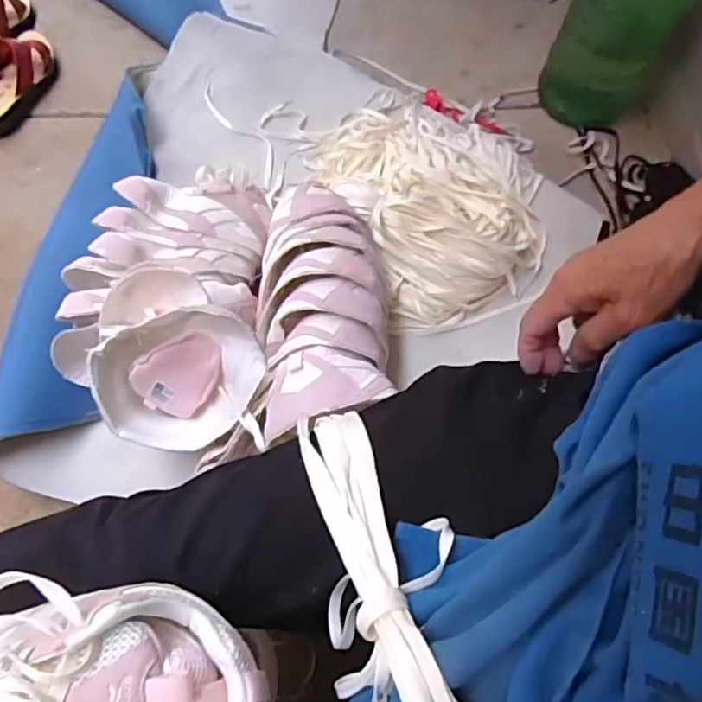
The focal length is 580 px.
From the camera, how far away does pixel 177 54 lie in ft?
3.497

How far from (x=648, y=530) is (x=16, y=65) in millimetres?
1227

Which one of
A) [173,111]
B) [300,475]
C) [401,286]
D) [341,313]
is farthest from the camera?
[173,111]

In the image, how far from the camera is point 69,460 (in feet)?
2.332

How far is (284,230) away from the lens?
2.408 ft

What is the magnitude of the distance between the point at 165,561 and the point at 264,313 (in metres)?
0.364

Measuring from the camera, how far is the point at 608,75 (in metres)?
1.012

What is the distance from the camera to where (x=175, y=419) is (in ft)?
2.159

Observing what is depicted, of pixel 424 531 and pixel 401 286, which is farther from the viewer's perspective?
pixel 401 286

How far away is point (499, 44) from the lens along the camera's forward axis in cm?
114.3

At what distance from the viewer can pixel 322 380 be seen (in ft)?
1.797

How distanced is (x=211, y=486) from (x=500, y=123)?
0.879 metres

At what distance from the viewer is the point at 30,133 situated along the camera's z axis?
102.4 cm

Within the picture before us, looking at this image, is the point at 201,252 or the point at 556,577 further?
the point at 201,252

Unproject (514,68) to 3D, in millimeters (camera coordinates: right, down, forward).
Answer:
(301, -519, 1150)

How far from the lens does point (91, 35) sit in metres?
1.163

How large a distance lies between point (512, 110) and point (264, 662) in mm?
982

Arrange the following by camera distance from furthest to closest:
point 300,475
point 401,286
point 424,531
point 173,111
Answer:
point 173,111
point 401,286
point 300,475
point 424,531

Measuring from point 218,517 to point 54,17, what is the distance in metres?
1.181

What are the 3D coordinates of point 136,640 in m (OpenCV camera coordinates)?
(-0.113, 0.153, 0.289)

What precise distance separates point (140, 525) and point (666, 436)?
35.2cm

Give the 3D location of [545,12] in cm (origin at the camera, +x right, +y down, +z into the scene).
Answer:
(37.5, -65.4, 121.9)

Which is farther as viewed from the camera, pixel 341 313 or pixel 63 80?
pixel 63 80
